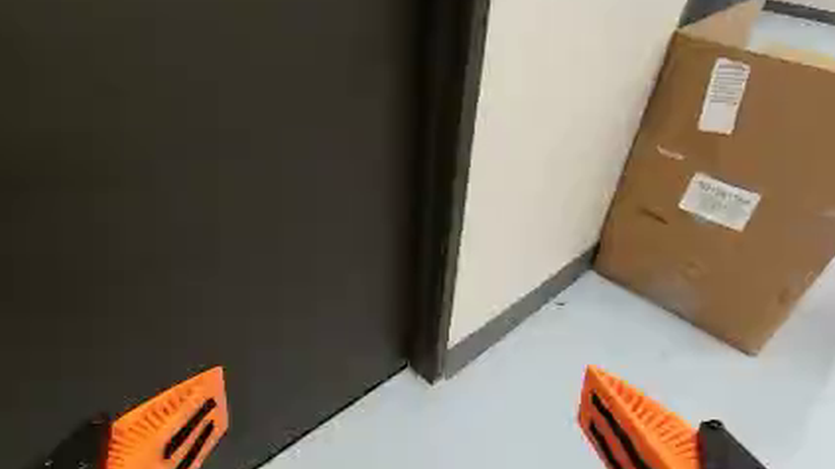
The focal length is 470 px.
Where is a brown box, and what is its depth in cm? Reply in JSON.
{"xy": [767, 154], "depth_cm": 100.7}
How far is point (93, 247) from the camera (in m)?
0.543
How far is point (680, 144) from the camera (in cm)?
112.2
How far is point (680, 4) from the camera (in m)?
1.006
